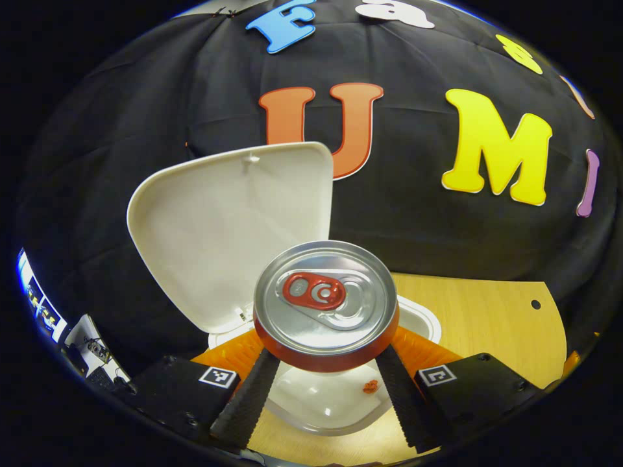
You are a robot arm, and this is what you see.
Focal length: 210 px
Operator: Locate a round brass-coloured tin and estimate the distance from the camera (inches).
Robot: No round brass-coloured tin in this image.
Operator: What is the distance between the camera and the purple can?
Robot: Not visible.
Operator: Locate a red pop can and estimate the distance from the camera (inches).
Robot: (326, 304), 3.5 in
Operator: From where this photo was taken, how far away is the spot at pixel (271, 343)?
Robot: Approx. 3.4 in.
